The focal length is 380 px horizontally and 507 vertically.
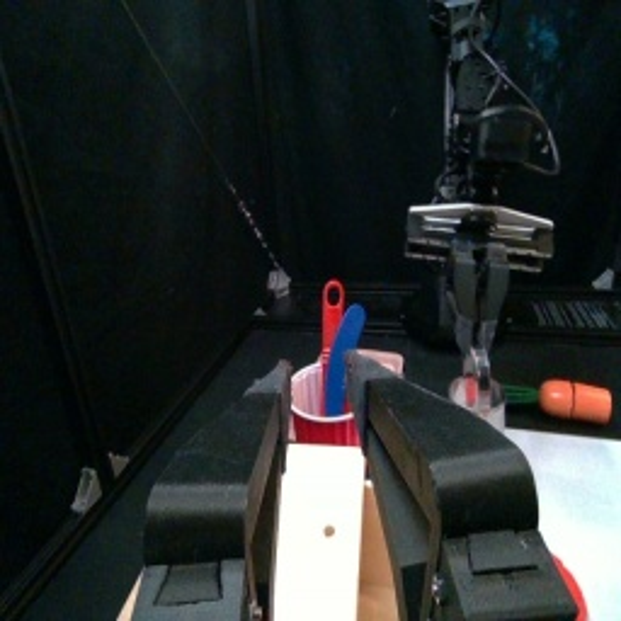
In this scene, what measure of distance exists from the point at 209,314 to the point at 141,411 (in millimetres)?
198

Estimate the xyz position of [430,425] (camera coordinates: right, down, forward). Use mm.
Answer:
(28, 20, 87)

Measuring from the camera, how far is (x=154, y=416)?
1.826 ft

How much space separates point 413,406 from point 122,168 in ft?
1.692

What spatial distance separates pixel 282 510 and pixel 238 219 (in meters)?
0.596

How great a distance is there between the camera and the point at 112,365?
1.589 feet

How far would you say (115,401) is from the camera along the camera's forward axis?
489 mm

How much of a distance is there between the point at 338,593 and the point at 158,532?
183 mm

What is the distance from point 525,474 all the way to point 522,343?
0.668 meters

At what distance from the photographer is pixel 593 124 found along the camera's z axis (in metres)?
0.727

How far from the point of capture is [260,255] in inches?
35.14

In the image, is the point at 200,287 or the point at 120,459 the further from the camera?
the point at 200,287

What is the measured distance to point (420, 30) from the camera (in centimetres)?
77.5

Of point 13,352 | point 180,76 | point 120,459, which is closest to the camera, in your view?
point 13,352

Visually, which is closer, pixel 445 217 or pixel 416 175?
pixel 445 217

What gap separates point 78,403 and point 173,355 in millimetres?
189

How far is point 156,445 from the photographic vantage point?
0.530 metres

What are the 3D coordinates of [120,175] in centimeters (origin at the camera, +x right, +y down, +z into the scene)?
(-25.2, -13.4, 49.8)

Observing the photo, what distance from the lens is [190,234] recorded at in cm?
64.1

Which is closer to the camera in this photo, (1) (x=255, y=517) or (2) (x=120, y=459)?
(1) (x=255, y=517)

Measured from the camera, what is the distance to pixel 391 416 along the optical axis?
0.311 ft

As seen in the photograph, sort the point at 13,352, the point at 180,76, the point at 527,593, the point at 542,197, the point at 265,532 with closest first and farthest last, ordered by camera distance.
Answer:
the point at 527,593 → the point at 265,532 → the point at 13,352 → the point at 180,76 → the point at 542,197

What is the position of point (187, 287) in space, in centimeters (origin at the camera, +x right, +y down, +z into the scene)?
(-20.6, -3.0, 63.6)
